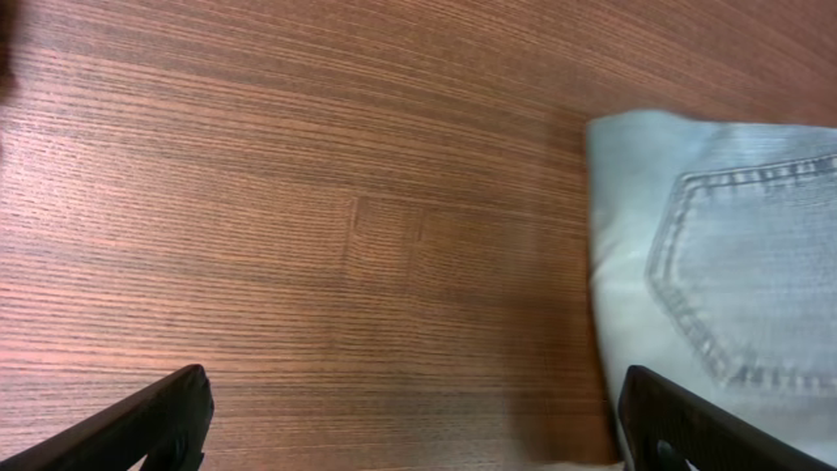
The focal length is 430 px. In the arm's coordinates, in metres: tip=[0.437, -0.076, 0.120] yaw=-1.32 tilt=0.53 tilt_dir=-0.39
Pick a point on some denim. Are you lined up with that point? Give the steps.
Denim: at (713, 191)
Spot straight below the gripper: (332, 292)
Gap right in the image ≈ 0.261 m
Gap up in the image ≈ 0.060 m
Image right, in the arm's axes = (cos(yaw), sin(yaw)) = (cos(-1.32), sin(-1.32)) = (0.248, -0.969)
Image up, in the arm's axes = (-sin(yaw), cos(yaw)) = (0.969, 0.248)
Move = gap right × image right + gap up × image up = 0.261 × (0.248, -0.969) + 0.060 × (0.969, 0.248) = (0.123, -0.238) m
Target = tip + move = (0.437, -0.076) + (0.123, -0.238) = (0.560, -0.314) m
Length of the move = √(0.123² + (-0.238)²) = 0.268 m
Lined up (within 0.02 m)? 0.268 ≥ 0.02, so no
